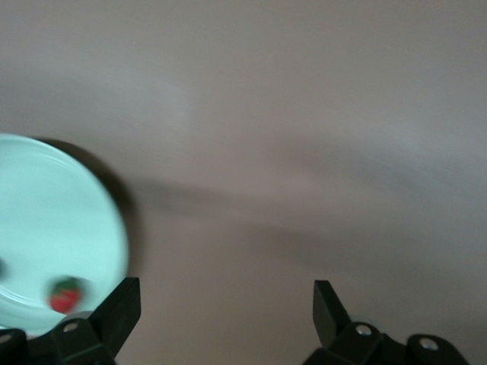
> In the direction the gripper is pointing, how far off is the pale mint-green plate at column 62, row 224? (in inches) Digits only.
5.1
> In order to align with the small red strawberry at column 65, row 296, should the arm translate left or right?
left
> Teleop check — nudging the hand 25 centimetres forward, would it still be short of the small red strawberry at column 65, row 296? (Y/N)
N
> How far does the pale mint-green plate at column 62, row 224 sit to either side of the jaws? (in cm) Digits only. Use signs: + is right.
-17.4
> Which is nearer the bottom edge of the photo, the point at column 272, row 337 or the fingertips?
the point at column 272, row 337
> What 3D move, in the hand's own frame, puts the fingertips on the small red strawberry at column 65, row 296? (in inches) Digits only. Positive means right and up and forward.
-6.6, -2.3, 4.7
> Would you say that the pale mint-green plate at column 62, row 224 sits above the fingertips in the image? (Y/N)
Y
